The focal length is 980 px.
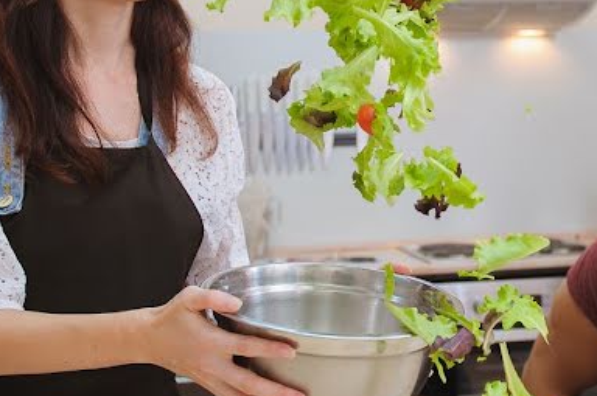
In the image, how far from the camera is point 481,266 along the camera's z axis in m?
0.86

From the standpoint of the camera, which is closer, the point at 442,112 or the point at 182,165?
the point at 182,165

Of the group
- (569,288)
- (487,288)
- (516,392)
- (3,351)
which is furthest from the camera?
(487,288)

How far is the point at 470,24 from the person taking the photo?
10.4 feet

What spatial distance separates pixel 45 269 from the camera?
1.22m

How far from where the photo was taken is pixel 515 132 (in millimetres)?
3363

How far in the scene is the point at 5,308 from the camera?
1035 millimetres

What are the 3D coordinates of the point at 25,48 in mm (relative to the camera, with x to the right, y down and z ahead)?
(-339, -187, 1223)

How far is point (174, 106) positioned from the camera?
4.33 ft

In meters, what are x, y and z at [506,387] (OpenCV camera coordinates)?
(0.18, 0.16, 0.83)

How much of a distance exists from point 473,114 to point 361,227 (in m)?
0.55

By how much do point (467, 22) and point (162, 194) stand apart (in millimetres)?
2082

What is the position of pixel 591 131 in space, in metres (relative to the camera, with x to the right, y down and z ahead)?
(1.04, -0.24, 3.41)

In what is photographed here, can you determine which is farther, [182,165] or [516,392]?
[182,165]

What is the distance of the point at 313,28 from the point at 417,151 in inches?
21.9

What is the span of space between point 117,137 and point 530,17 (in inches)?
83.3

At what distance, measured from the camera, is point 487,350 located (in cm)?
80

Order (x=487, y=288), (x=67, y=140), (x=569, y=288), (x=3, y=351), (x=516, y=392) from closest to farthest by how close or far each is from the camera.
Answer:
(x=516, y=392)
(x=3, y=351)
(x=67, y=140)
(x=569, y=288)
(x=487, y=288)

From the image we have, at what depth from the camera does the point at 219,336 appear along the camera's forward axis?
0.79 m

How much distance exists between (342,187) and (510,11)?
799 millimetres

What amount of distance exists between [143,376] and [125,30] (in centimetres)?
46

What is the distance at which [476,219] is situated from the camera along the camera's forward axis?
11.1 ft
